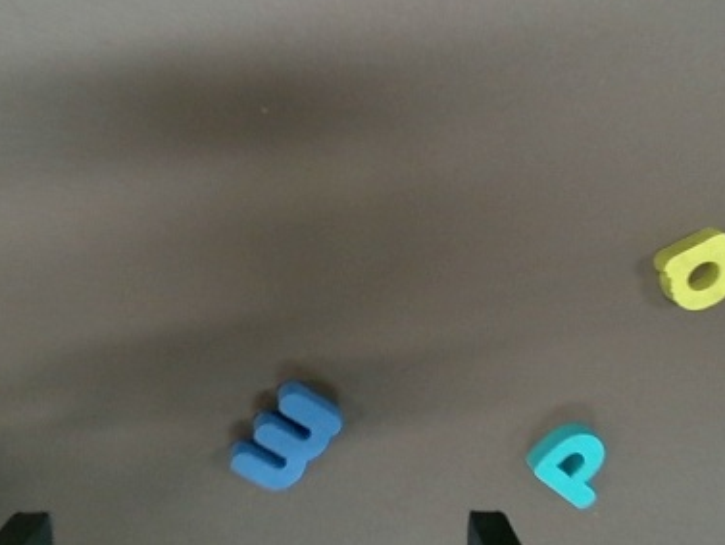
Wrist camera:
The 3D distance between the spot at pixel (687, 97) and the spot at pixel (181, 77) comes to sixteen centimetres.
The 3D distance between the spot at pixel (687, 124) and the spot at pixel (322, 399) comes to fifteen centimetres.
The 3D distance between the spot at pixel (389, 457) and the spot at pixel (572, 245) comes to ten centimetres.
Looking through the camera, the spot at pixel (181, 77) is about twenty-one centimetres away.
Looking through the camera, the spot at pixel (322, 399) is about twenty-five centimetres away.
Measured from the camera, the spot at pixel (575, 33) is twenty-two centimetres away.
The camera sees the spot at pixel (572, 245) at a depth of twenty-five centimetres.
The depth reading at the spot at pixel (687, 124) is twenty-four centimetres.
